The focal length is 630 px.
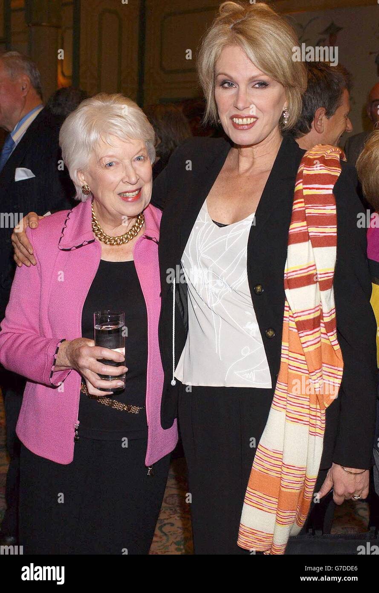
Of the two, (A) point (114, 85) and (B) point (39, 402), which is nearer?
(B) point (39, 402)

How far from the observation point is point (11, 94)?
357cm

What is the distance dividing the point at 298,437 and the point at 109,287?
2.27 feet

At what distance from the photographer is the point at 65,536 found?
185 centimetres

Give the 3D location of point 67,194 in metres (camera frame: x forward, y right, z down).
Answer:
(3.06, -0.59, -0.50)

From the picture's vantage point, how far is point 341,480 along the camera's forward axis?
1.65 meters

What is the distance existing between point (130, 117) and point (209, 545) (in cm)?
128

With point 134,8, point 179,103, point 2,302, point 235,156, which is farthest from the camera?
point 134,8

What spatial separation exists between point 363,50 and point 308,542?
608 cm

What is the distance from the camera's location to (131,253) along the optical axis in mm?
1908

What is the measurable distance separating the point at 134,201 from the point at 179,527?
6.17 ft

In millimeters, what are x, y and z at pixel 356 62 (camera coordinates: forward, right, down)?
(6629, 1763, -2471)

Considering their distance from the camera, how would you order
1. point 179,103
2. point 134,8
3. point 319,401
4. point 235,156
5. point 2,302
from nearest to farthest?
point 319,401 → point 235,156 → point 2,302 → point 179,103 → point 134,8

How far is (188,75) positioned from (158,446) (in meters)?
6.90

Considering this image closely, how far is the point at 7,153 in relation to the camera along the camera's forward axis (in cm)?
365

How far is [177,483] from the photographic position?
3631mm

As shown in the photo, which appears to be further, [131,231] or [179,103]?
[179,103]

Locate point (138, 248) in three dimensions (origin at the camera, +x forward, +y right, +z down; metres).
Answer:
(1.90, -0.15, -0.14)

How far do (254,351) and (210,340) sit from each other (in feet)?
0.43

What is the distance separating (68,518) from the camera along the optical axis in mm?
1854

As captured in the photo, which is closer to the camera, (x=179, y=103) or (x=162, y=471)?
(x=162, y=471)

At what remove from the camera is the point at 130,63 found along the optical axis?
837 centimetres

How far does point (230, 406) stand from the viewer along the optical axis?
1.75 metres
